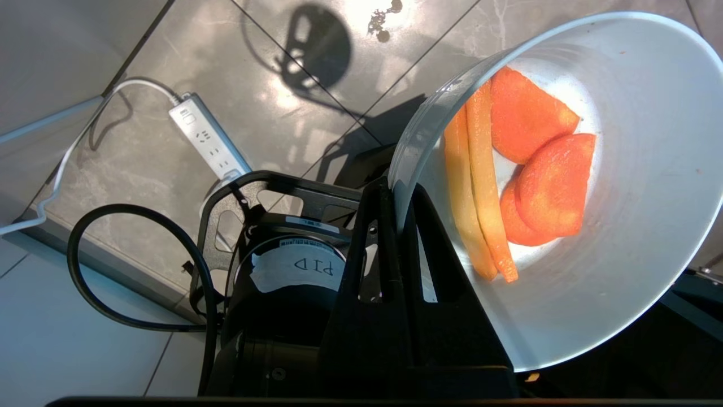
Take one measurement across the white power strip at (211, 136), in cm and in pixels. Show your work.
Physical size ≈ 6.4 cm
Endpoints: (195, 148), (222, 129)
Size in the image = √((222 − 195)² + (148 − 129)²) = 33 px
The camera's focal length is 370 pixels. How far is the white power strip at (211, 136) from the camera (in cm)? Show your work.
Distance from the camera = focal length × physical size ÷ size in the image = 370 × 6.4 ÷ 33 = 71.8 cm
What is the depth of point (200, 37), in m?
0.653
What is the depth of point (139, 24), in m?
0.531
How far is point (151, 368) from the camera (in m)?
0.778
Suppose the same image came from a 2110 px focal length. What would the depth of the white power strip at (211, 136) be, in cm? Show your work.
Distance from the camera = focal length × physical size ÷ size in the image = 2110 × 6.4 ÷ 33 = 409.2 cm
